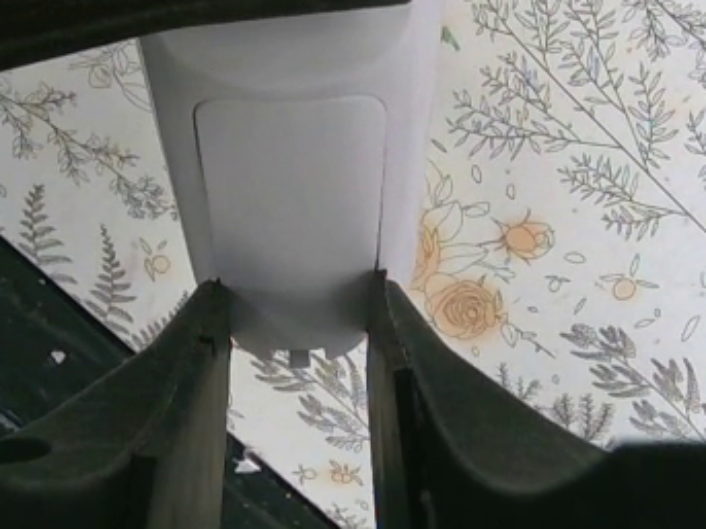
**Question:** Measure the surface at [492, 400] to the surface at [110, 58], straight line.
[A] 33.5 centimetres
[B] 17.0 centimetres
[C] 12.1 centimetres
[D] 23.8 centimetres
**Answer:** [D]

**Question:** Of the surface at [93, 410] and the surface at [110, 58], which has the smaller depth?
[A] the surface at [93, 410]
[B] the surface at [110, 58]
**Answer:** [A]

**Question:** Please give distance of the surface at [93, 410] from the surface at [667, 219].
[A] 60.9 centimetres
[B] 28.1 centimetres
**Answer:** [B]

**Question:** Give an estimate of the distance between the surface at [365, 44] and the surface at [188, 173].
[A] 3.8 centimetres
[B] 2.0 centimetres
[C] 0.6 centimetres
[D] 1.0 centimetres
**Answer:** [A]

**Question:** What depth does the camera see the surface at [492, 400] at?
[A] 14.5 centimetres
[B] 9.3 centimetres
**Answer:** [B]

**Question:** From where this photo was taken, how far away is the surface at [188, 173]?
[A] 7.0 centimetres
[B] 3.7 centimetres
[C] 1.9 centimetres
[D] 13.2 centimetres
**Answer:** [D]

